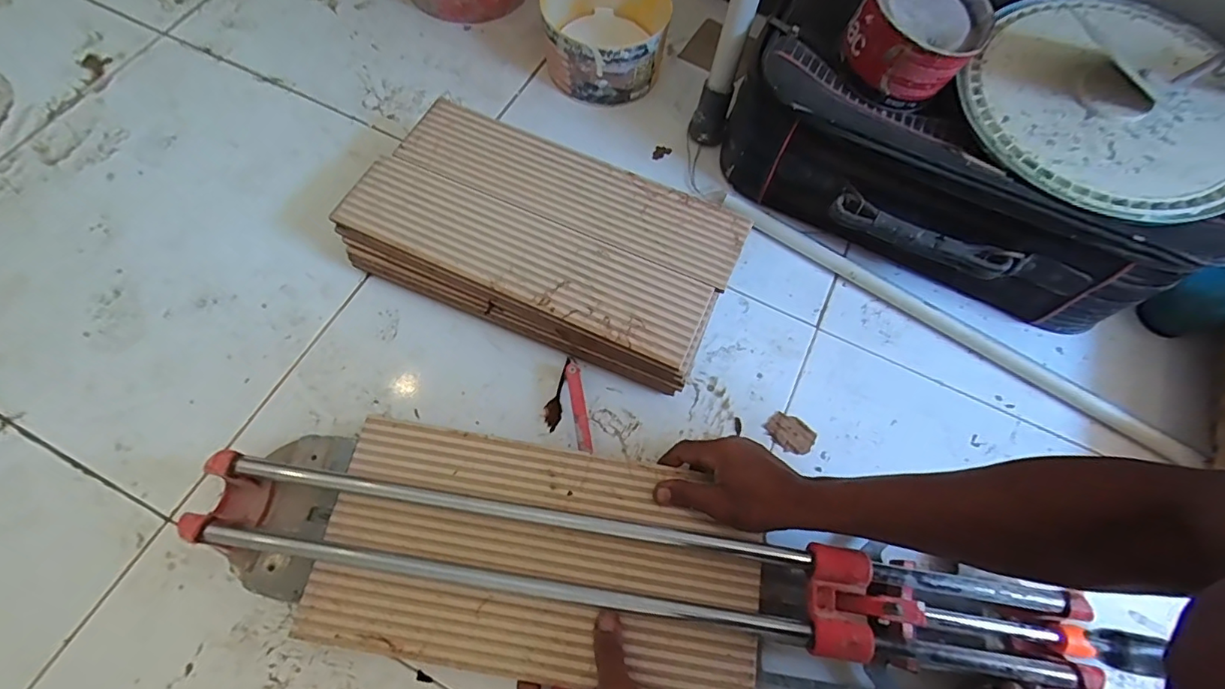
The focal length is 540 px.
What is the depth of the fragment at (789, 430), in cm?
58.2
